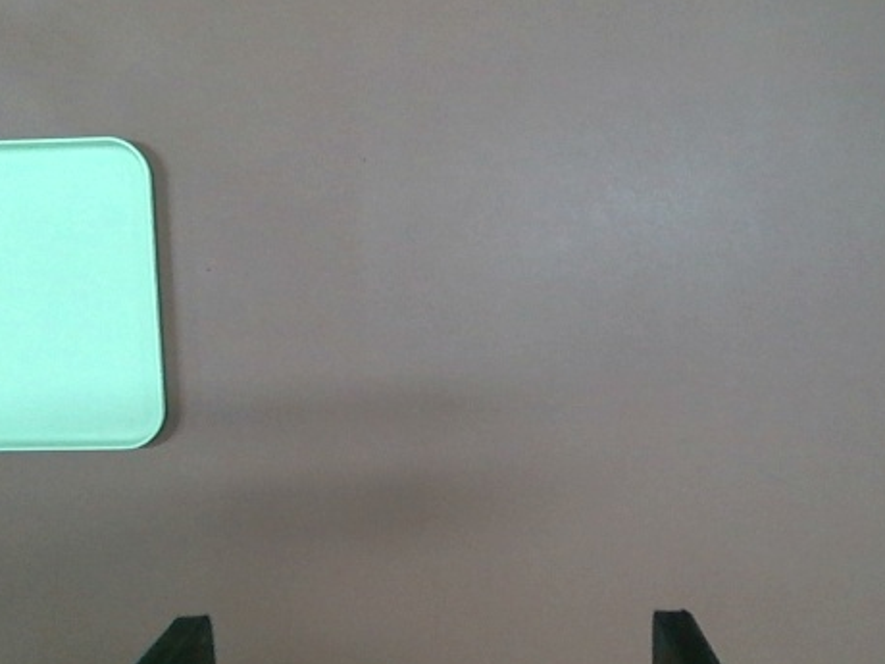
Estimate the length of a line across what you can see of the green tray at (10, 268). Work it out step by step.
True span ≈ 26.6 cm
Edge pixels: (11, 142), (14, 450)
Apparent span = √((14 − 11)² + (450 − 142)²) = 308 px
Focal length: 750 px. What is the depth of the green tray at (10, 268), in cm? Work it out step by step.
Depth = focal length × true span / apparent span = 750 × 26.6 / 308 = 64.8 cm
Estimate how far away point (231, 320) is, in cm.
63.6
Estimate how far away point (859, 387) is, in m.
0.620
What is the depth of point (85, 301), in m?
0.638
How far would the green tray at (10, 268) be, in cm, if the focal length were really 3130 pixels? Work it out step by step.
Depth = focal length × true span / apparent span = 3130 × 26.6 / 308 = 270.3 cm
